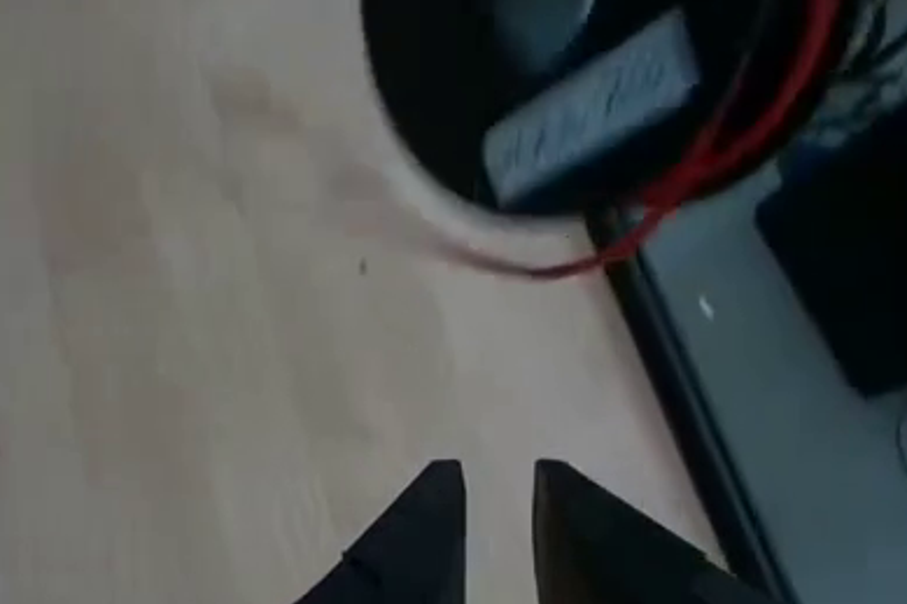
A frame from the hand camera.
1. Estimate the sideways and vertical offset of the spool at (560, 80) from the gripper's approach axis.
0.008m to the right and 0.056m up.
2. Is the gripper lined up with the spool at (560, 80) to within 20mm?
No.
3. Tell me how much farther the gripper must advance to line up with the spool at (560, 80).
0.014m.
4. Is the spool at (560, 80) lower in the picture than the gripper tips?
No.
